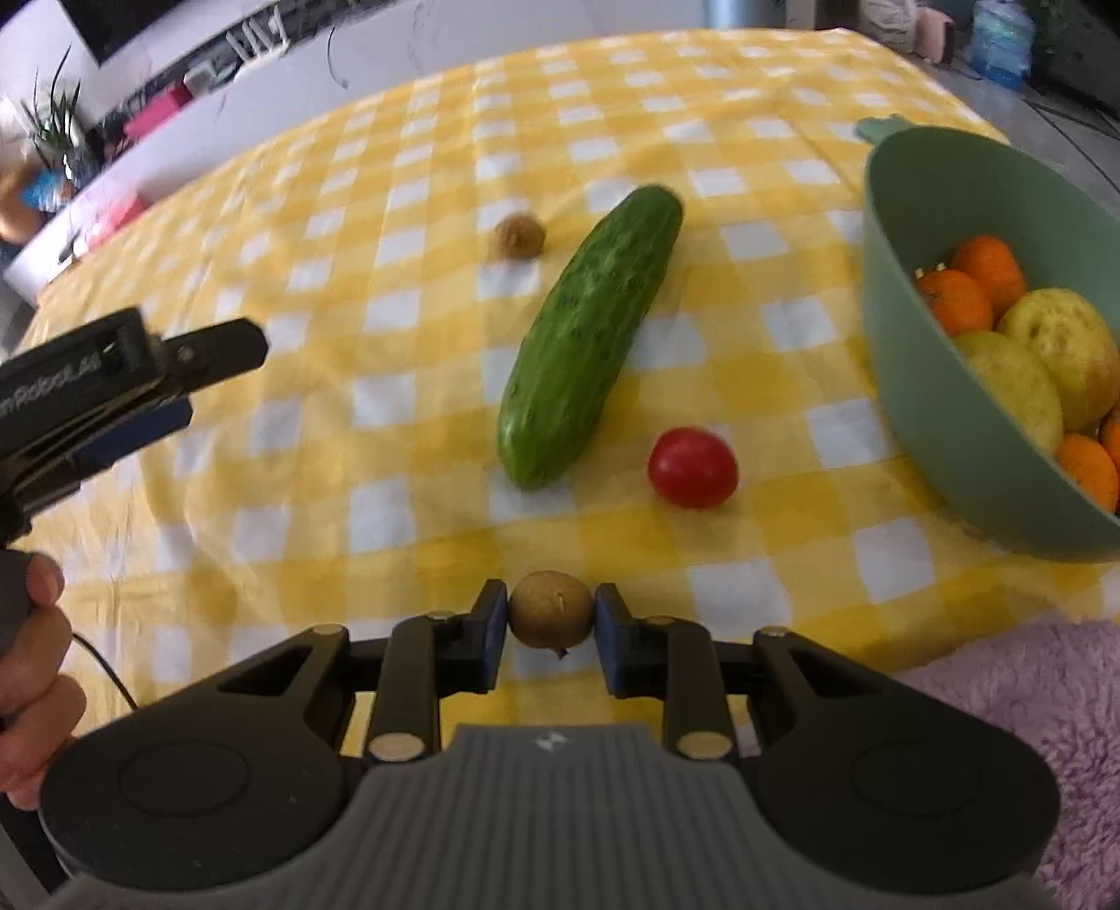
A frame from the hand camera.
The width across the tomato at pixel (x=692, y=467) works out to thirty-one millimetres.
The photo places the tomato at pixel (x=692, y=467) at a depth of one hundred sixty-five millimetres.
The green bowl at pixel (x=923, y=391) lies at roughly one hundred twenty-three millimetres from the camera.
